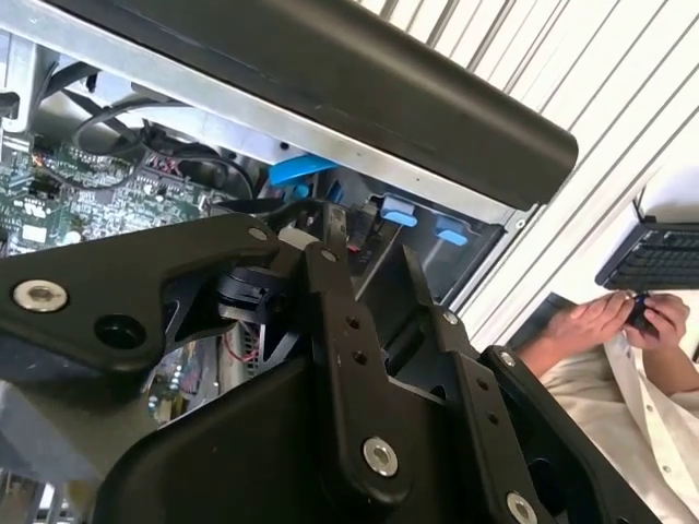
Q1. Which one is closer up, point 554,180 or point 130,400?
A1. point 130,400

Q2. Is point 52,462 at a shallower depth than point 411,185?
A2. yes

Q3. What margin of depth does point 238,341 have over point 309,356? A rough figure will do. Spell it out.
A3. twenty-four centimetres

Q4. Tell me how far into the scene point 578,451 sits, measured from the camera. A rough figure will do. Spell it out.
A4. nine centimetres

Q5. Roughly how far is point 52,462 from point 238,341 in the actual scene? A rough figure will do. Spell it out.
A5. twenty-seven centimetres

